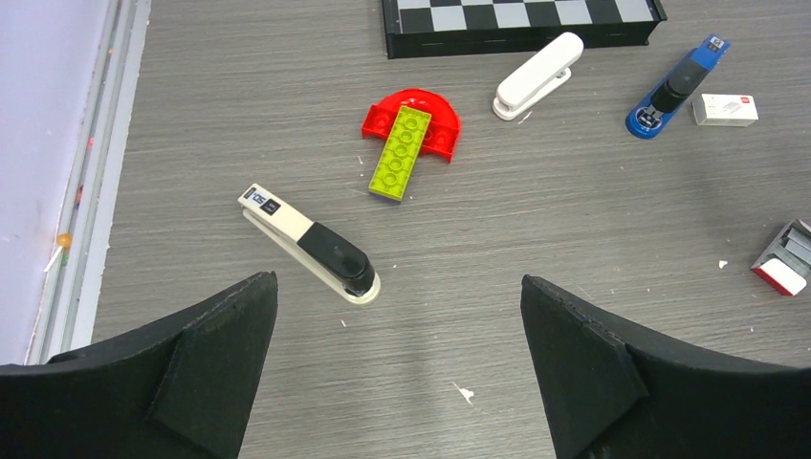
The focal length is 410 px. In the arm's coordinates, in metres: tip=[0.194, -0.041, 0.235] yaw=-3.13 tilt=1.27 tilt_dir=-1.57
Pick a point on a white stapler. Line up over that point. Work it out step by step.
White stapler: at (538, 76)
Where the gripper would land: (394, 354)
Gap right in the picture ~ 0.141 m
Gap up in the picture ~ 0.261 m
Picture right, in the arm's axes = (cos(yaw), sin(yaw)) = (cos(-3.13), sin(-3.13)) = (-1.000, -0.012)
Picture up, in the arm's axes = (-sin(yaw), cos(yaw)) = (0.012, -1.000)
Move = gap right * picture right + gap up * picture up = 0.141 * (-1.000, -0.012) + 0.261 * (0.012, -1.000) = (-0.138, -0.263) m
New position = tip + move = (0.194, -0.041) + (-0.138, -0.263) = (0.056, -0.304) m
Distance to move = sqrt((-0.138)**2 + (-0.263)**2) = 0.297 m
Lined up already (within 0.02 m)? 0.297 >= 0.02, so no
